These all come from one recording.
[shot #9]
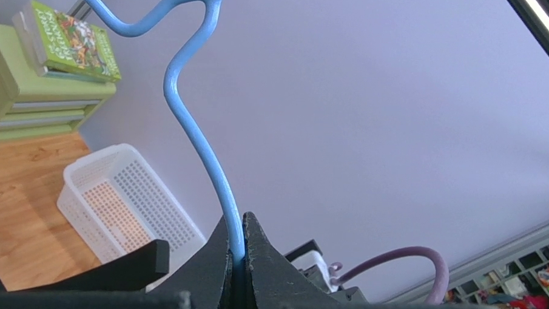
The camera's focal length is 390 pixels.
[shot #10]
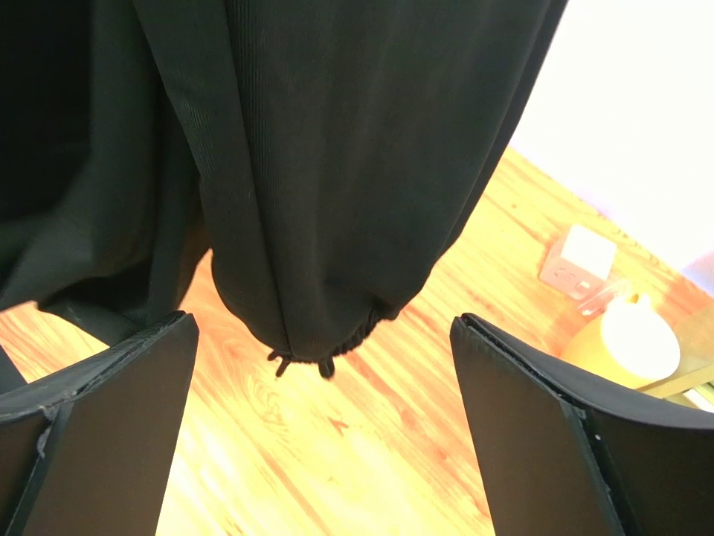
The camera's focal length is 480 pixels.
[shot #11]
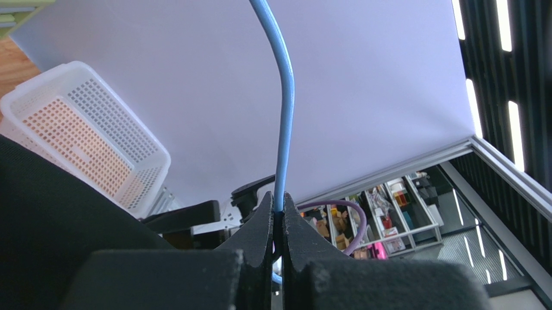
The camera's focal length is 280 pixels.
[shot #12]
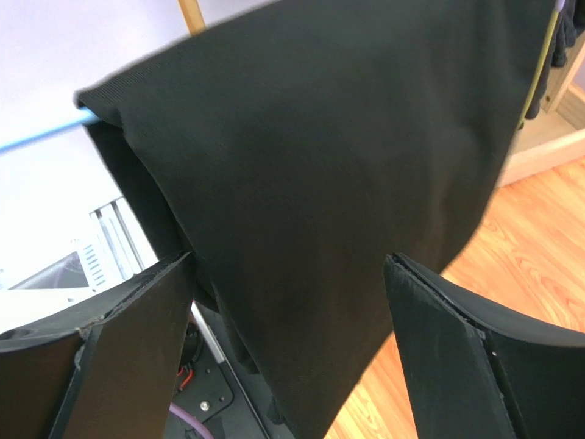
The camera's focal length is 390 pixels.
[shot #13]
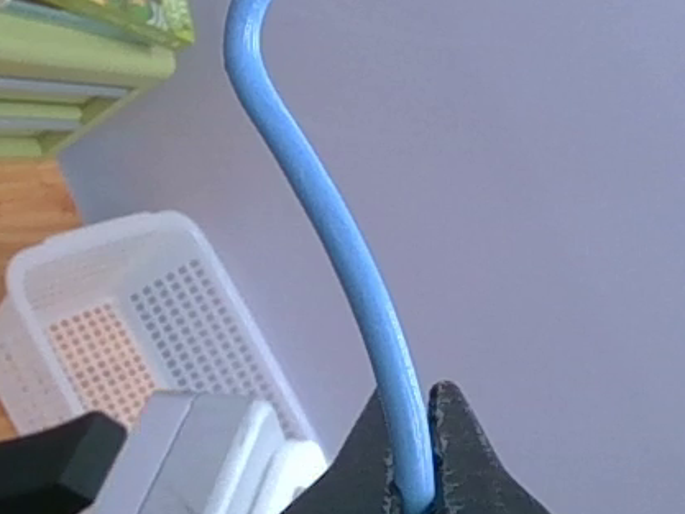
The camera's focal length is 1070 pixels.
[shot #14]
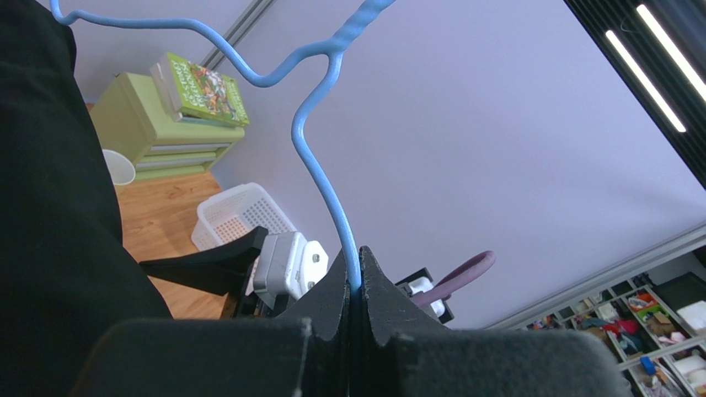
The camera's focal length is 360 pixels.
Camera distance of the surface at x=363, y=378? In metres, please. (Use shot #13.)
1.003

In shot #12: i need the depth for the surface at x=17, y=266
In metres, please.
0.654

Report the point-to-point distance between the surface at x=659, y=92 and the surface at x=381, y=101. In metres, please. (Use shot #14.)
3.412

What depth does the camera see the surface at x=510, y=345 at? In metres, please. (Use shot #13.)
0.935

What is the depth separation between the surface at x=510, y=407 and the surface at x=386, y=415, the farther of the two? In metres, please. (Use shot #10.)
0.412

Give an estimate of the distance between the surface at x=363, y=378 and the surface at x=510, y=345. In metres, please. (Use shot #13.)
0.149

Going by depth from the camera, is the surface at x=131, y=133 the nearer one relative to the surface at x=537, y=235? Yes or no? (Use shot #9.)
no

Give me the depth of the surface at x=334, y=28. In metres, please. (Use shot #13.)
0.978

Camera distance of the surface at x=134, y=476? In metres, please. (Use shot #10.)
0.099

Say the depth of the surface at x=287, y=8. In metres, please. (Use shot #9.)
0.858

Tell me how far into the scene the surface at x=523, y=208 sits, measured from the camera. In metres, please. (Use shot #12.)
0.585

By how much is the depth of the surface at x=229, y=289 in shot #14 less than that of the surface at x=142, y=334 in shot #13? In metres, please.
0.740

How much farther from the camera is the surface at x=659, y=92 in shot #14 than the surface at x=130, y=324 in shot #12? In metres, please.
2.953

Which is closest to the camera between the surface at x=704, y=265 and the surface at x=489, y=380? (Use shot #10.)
surface at x=489, y=380

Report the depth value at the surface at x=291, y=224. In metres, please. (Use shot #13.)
1.019

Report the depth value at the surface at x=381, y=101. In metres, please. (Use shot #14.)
0.876

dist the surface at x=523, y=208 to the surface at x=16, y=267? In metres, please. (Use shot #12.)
0.819

